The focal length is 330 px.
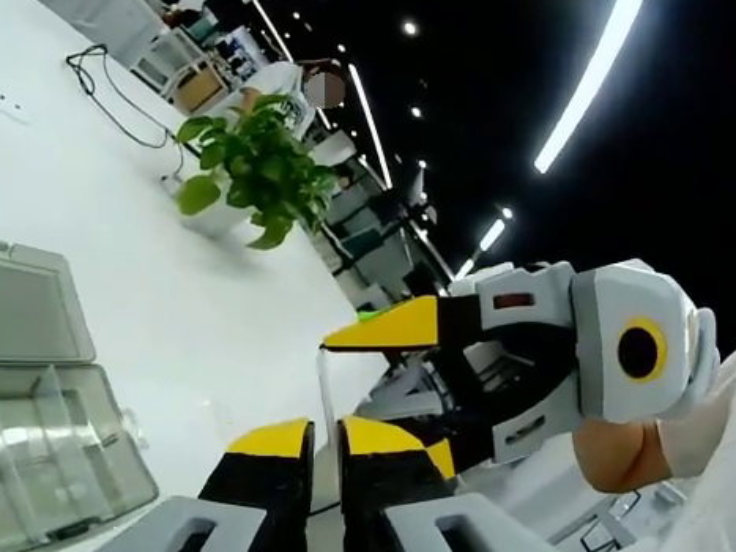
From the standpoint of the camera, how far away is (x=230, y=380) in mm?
425

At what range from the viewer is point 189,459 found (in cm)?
26.4

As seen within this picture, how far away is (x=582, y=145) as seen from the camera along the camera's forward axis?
2382 mm

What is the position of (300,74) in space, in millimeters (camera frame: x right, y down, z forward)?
(-312, -1018, 1433)

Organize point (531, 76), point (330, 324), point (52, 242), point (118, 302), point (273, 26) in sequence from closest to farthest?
point (52, 242), point (118, 302), point (330, 324), point (531, 76), point (273, 26)

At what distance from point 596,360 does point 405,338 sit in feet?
0.329

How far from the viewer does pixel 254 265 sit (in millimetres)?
813

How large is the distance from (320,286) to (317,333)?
1.471ft

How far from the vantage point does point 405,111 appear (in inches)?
181.77

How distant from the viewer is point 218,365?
1.381ft

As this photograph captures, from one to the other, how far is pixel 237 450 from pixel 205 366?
0.369 m

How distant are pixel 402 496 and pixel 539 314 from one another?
0.119 meters

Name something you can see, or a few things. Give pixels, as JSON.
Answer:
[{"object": "box", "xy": [33, 442]}]

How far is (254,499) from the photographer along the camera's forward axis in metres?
0.059

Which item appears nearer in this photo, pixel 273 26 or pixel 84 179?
pixel 84 179

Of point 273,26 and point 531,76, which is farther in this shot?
point 273,26

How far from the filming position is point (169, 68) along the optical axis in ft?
6.742

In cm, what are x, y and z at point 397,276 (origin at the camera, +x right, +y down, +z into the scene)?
(49.8, 1.2, 549.2)
